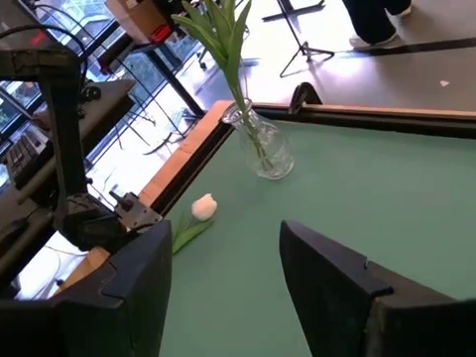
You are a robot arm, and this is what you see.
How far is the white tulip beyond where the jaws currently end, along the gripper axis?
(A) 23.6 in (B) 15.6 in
B
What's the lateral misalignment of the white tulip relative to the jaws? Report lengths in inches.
left by 0.4 in
